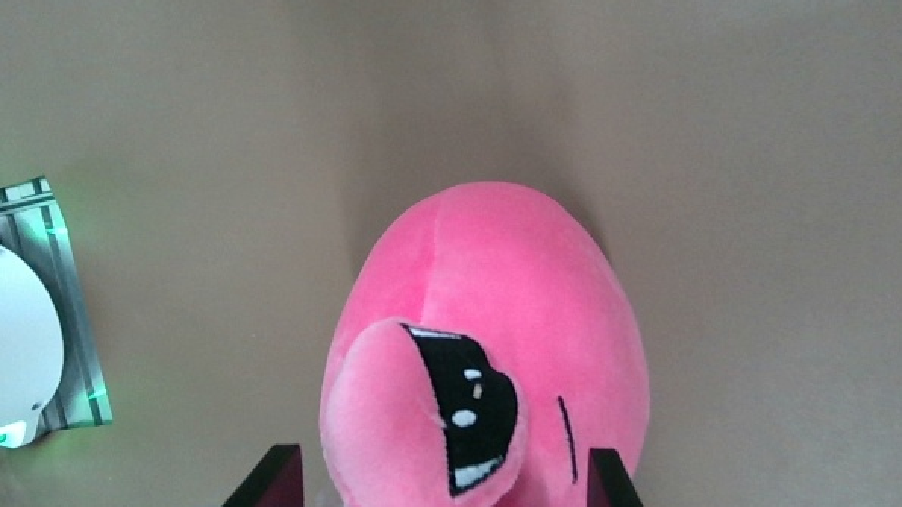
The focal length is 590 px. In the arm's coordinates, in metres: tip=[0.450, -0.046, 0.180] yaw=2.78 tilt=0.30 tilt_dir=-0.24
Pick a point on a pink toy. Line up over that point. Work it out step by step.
Pink toy: at (487, 362)
Spot straight below the gripper: (450, 471)
Offset right in the image ≈ 0.004 m
Offset up in the image ≈ 0.024 m
Image right, in the arm's axes = (cos(yaw), sin(yaw)) = (cos(2.78), sin(2.78)) = (-0.935, 0.354)
Image up, in the arm's axes = (-sin(yaw), cos(yaw)) = (-0.354, -0.935)
Move = offset right × image right + offset up × image up = 0.004 × (-0.935, 0.354) + 0.024 × (-0.354, -0.935) = (-0.012, -0.021) m
Goal = tip + move = (0.450, -0.046) + (-0.012, -0.021) = (0.438, -0.067) m
Distance to move = √((-0.012)² + (-0.021)²) = 0.024 m
Lined up before the move (within 0.02 m)? 0.024 ≥ 0.02, so no
